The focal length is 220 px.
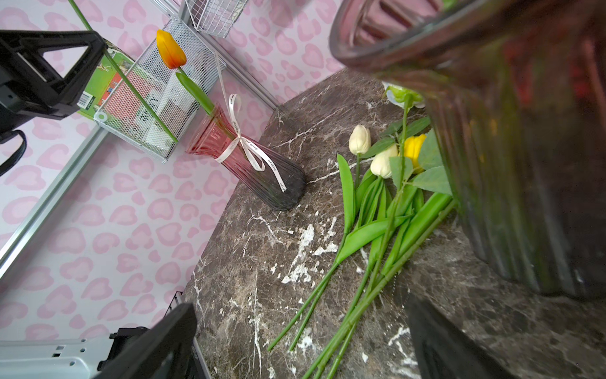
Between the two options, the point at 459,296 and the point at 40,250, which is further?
the point at 40,250

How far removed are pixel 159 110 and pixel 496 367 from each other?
0.751 metres

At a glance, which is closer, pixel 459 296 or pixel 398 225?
pixel 459 296

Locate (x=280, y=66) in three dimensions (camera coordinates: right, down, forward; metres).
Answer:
(-0.078, -0.383, 0.734)

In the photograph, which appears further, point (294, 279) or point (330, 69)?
point (330, 69)

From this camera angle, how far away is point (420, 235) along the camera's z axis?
236mm

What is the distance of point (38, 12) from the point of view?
529 millimetres

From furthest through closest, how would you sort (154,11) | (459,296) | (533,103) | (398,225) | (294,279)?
(154,11) > (294,279) > (398,225) > (459,296) > (533,103)

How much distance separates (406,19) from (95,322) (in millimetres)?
908

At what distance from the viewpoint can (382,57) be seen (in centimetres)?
5.9

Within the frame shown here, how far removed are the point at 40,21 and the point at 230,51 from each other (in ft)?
1.522

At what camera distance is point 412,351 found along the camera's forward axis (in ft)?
0.669

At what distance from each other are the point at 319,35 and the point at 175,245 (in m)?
0.734

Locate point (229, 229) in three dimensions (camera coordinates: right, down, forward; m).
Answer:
(-0.217, 0.109, 0.645)

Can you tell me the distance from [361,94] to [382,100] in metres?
0.077

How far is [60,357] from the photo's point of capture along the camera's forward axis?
319 mm

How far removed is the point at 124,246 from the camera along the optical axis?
64.0 cm

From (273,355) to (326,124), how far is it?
1.415 ft

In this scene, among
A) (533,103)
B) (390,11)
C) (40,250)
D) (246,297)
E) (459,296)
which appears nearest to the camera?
(533,103)

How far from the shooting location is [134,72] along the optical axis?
1.893ft

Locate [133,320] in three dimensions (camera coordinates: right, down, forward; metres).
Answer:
(-0.515, 0.370, 0.654)

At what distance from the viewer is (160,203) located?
2.279ft

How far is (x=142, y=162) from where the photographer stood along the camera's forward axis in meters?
0.665
